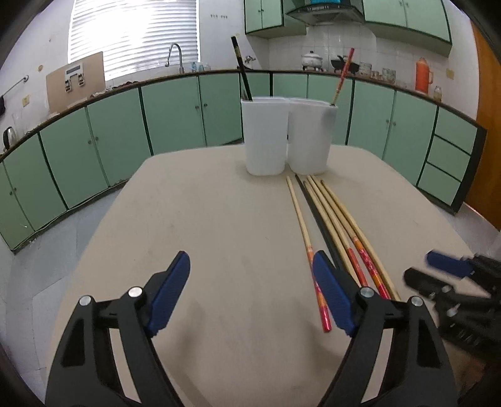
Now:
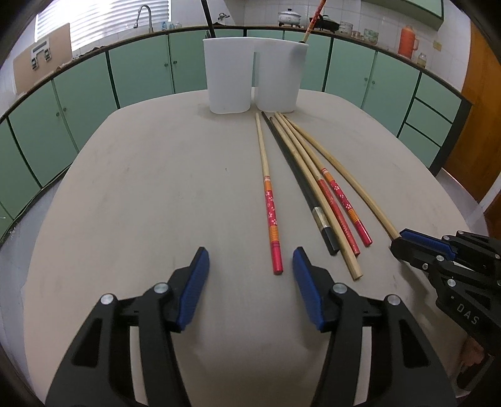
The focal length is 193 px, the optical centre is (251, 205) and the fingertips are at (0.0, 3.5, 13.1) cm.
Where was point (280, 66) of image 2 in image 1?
[313, 129]
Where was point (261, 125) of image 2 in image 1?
[295, 190]
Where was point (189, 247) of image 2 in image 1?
[238, 309]
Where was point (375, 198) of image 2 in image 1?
[396, 261]
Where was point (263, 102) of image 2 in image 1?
[296, 163]
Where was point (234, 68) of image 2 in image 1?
[271, 132]
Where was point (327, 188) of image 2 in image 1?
[354, 257]
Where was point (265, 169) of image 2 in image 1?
[306, 239]
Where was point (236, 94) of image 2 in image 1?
[272, 157]
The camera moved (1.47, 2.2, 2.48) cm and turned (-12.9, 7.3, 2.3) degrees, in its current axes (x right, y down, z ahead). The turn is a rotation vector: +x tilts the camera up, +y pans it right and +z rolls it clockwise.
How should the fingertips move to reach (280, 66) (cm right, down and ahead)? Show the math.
Same point in image 1: (313, 129)
Lens distortion: too large to triangulate
Depth ≈ 22.0 cm
Right of the camera ≈ 4.1 cm
Down from the camera ≈ -19.9 cm
From the fingertips = (right, down, depth) - fingertips = (4.1, -19.9, 22.0) - (0.0, 3.5, 13.1) = (4.1, -23.4, 8.9) cm
Between the fingers? no
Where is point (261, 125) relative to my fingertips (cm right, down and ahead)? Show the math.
Same point in image 1: (295, 190)
Lens distortion: too large to triangulate
Depth ≈ 24.9 cm
Right of the camera ≈ 1.4 cm
Down from the camera ≈ -11.1 cm
From the fingertips = (right, down, depth) - fingertips = (1.4, -11.1, 24.9) - (0.0, 3.5, 13.1) = (1.4, -14.6, 11.8) cm
Between the fingers? no
